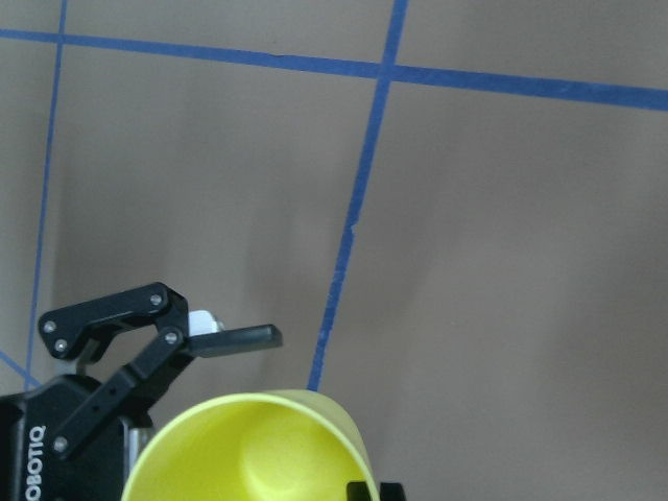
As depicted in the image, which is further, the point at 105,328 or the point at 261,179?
the point at 261,179

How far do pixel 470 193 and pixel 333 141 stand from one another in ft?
0.345

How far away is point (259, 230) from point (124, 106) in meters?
0.203

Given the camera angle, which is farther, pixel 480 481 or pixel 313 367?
pixel 313 367

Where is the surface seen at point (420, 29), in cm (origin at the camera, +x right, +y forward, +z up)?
(5.4, 30.2, 13.7)

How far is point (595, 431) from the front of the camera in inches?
10.38

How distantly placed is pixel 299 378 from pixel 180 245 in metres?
0.163

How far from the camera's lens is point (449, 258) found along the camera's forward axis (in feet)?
0.987

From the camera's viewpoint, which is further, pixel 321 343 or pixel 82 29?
pixel 82 29

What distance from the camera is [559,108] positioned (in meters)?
0.264

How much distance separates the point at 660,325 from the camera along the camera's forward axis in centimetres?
24.5

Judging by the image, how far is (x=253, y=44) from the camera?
37.3 cm

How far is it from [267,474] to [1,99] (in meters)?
0.607

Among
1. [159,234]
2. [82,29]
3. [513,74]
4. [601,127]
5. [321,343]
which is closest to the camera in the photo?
[601,127]

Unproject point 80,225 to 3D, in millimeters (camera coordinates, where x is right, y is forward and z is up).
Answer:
(-269, 512, 24)

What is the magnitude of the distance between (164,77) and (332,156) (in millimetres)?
194

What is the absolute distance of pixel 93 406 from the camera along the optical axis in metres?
0.199

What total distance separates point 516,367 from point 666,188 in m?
0.125

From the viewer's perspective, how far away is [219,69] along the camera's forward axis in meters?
0.393

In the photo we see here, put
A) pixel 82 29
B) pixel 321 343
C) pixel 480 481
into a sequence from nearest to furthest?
1. pixel 480 481
2. pixel 321 343
3. pixel 82 29

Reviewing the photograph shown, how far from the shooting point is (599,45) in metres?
0.252

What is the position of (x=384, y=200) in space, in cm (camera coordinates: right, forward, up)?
(3.4, 32.2, 3.2)

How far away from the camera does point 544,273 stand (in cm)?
27.3
